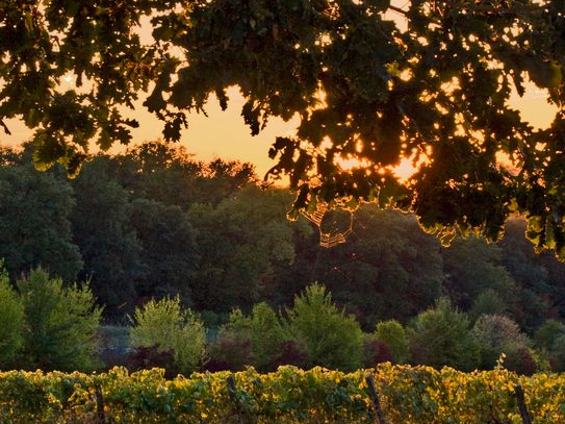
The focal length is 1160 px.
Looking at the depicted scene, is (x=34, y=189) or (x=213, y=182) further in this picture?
(x=213, y=182)

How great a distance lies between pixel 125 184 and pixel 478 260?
75.2 feet

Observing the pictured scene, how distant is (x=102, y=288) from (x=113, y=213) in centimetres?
411

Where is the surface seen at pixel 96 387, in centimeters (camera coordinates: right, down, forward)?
(-296, 278, 1825)

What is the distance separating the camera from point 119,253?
62.3 m

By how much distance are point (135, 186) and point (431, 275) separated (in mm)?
19449

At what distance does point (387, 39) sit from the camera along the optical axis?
15.2 ft

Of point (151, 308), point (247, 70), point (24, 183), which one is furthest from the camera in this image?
point (24, 183)

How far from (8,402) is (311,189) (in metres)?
14.2

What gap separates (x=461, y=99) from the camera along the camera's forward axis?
514cm

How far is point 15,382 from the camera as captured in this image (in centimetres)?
1860

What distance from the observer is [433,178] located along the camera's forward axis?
5.27 m

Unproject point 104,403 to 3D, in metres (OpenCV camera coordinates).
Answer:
(-2.82, 3.03, 18.19)

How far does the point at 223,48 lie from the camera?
4390mm

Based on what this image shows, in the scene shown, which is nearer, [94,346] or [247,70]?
[247,70]

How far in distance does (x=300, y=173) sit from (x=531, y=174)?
1.04 meters

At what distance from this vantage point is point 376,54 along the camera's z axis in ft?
14.6

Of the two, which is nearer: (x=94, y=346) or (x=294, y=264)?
(x=94, y=346)

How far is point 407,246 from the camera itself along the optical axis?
6922 centimetres

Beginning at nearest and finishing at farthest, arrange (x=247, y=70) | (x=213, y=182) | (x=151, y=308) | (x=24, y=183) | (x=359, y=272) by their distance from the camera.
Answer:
(x=247, y=70)
(x=151, y=308)
(x=24, y=183)
(x=359, y=272)
(x=213, y=182)

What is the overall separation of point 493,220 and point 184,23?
218 cm

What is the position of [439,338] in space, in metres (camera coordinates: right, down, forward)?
(5.84, 4.69, 43.32)

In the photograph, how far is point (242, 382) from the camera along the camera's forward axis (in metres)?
18.0
